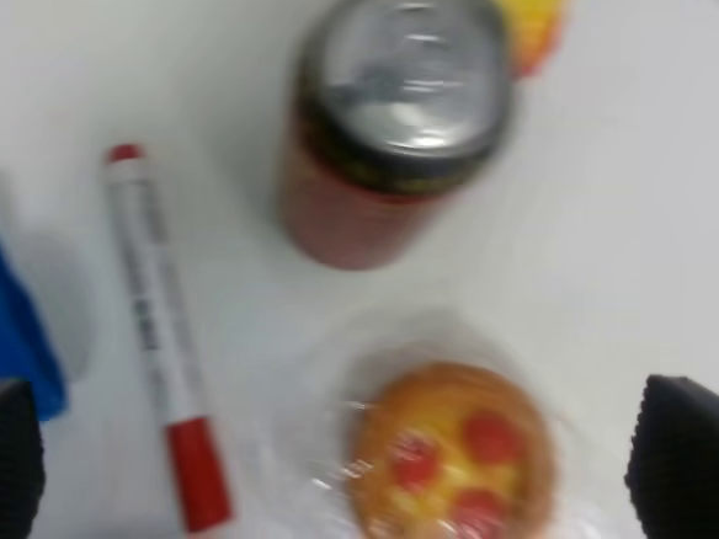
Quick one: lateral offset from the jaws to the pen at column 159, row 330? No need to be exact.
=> It's 6 cm to the left.
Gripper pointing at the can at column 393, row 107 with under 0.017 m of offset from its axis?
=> No.
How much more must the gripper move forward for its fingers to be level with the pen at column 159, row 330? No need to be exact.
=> 13 cm from the fingertips.
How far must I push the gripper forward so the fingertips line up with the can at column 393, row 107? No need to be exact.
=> Approx. 9 cm.
